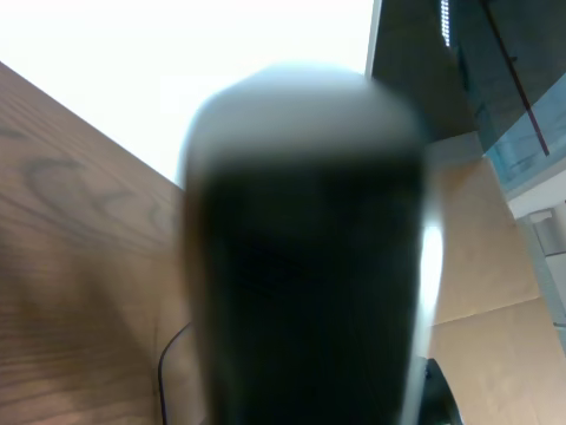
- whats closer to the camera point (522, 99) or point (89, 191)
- Point (89, 191).
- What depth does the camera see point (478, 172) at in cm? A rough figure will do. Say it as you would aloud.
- One hundred twelve centimetres.
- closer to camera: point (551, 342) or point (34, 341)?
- Point (34, 341).
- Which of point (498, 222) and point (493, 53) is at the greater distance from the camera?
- Point (493, 53).
